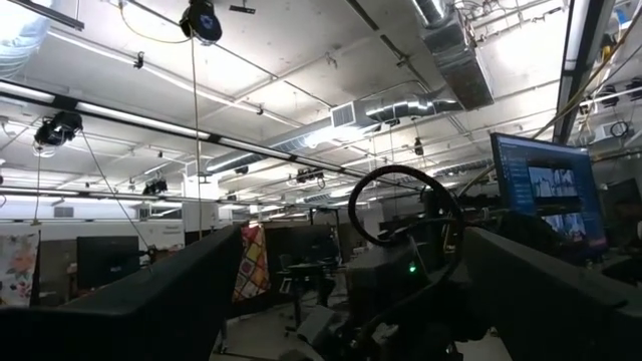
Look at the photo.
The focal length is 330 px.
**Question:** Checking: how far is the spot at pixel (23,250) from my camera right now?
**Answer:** Somewhere near 3.35 m.

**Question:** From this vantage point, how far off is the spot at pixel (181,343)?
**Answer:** It's 0.07 m away.

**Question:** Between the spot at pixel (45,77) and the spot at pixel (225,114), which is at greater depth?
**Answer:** The spot at pixel (225,114) is further.

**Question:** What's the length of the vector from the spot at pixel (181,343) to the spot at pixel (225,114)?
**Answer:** Best guess: 4.26 m.

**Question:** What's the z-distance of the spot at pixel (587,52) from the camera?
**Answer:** 2.48 m or so.

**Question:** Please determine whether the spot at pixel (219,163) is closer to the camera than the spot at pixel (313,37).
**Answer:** no

